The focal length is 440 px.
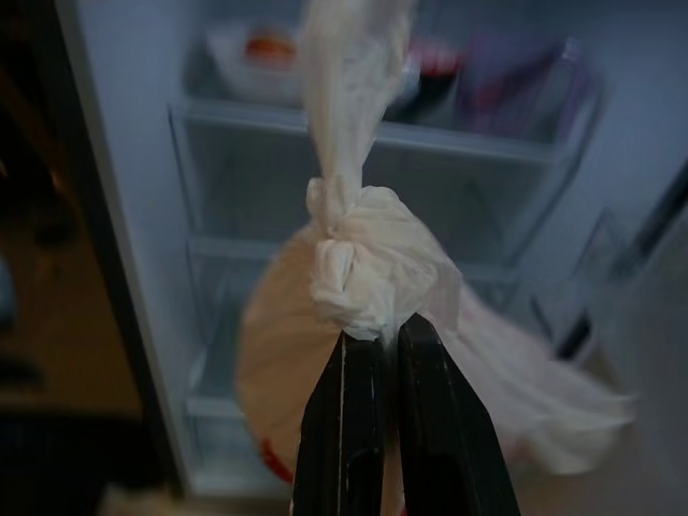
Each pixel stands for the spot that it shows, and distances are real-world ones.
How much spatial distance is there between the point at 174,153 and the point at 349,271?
0.494 metres

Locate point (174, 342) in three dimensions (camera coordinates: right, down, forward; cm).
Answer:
(-22.8, 12.0, 58.6)

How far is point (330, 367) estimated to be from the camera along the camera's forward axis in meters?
0.079

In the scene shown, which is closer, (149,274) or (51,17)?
(51,17)

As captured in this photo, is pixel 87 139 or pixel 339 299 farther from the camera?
pixel 87 139

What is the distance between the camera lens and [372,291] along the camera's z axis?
0.088 metres

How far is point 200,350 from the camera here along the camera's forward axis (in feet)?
2.244

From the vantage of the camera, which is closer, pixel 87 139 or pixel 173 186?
pixel 87 139

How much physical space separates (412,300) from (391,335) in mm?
11

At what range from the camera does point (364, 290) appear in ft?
0.287

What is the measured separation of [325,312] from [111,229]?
1.367 ft

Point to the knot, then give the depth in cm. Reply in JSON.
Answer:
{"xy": [349, 259], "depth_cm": 9.3}

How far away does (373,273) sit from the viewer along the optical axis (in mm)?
93

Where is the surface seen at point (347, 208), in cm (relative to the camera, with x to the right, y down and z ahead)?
(0.1, -1.1, 10.8)

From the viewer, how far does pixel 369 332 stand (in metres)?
0.085

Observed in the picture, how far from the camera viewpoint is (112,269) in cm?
45.9

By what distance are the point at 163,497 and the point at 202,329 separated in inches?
15.97

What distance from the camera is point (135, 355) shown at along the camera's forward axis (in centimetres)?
51.9
